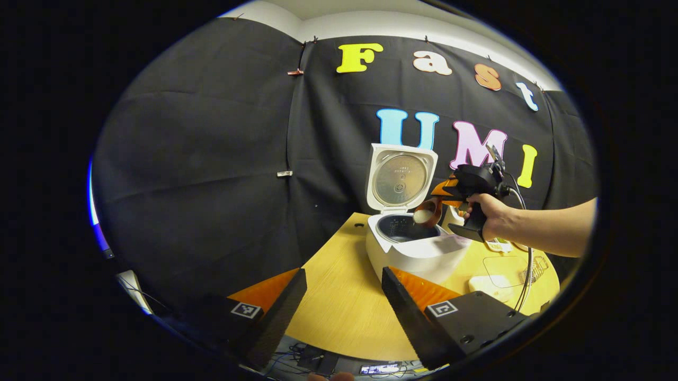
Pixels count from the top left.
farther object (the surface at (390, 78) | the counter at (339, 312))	The surface at (390, 78).
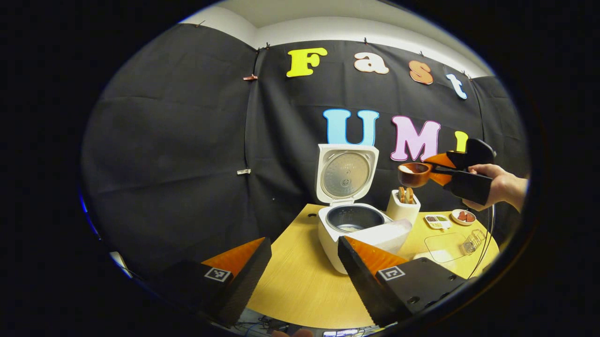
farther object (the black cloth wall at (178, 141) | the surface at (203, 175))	The surface at (203, 175).
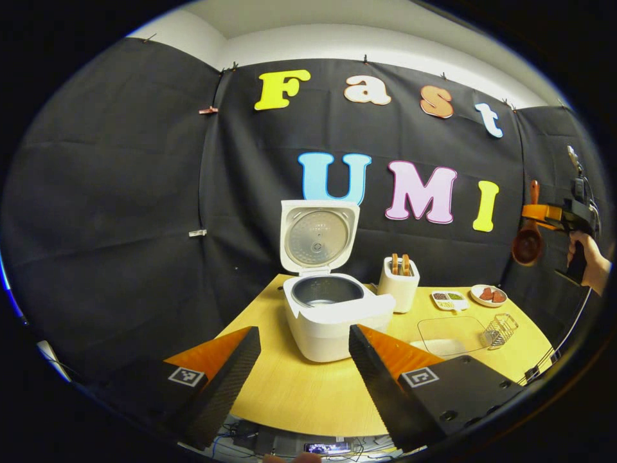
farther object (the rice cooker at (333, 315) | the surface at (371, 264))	The surface at (371, 264).
